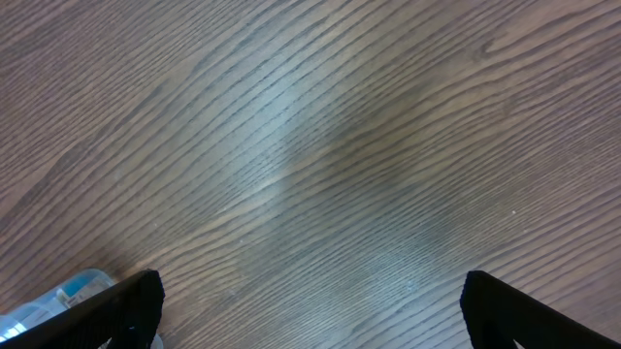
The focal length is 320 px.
If you stretched a string from the spot at (224,166) straight to the spot at (433,306), how long would it be? Tell me briefly.
The distance is about 235 mm.
please estimate depth for the spot at (60,147)
Tell me briefly.
The spot at (60,147) sits about 280 mm away.
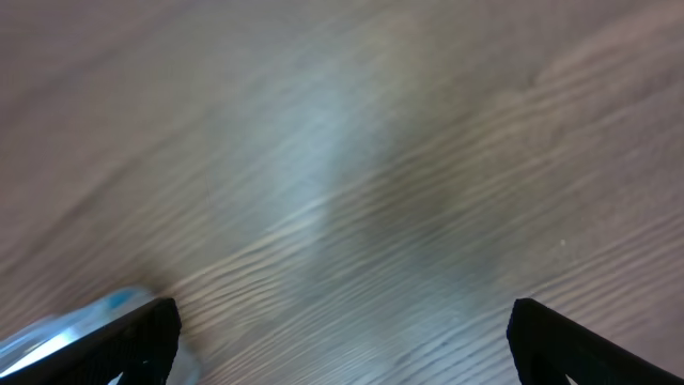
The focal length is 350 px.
If you stretched a string from the spot at (40,88) straight to the spot at (288,120), how long would it be? Tell me briefly.
The distance is about 227 mm.
please estimate depth for the spot at (639,259)
Tell me briefly.
The spot at (639,259) sits about 299 mm away.
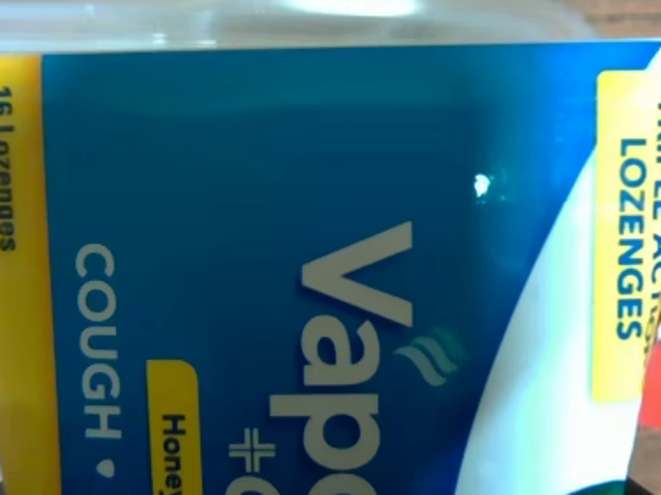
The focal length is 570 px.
If you stretched a string from the spot at (399,9) straight to the spot at (617,471), how long would it be? Tell me briefly.
The distance is about 167 mm.
please estimate depth for the spot at (320,160)
Tell me briefly.
The spot at (320,160) sits about 56 mm away.
